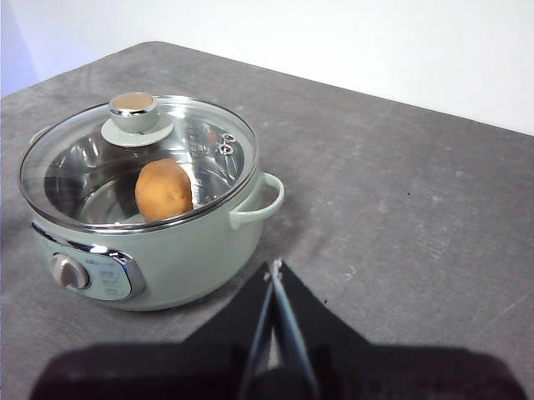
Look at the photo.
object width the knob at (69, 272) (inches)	1.2
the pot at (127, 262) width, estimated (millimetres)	220
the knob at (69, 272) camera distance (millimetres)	338
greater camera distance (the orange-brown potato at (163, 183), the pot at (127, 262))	orange-brown potato
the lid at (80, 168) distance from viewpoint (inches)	17.4
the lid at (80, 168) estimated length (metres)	0.233
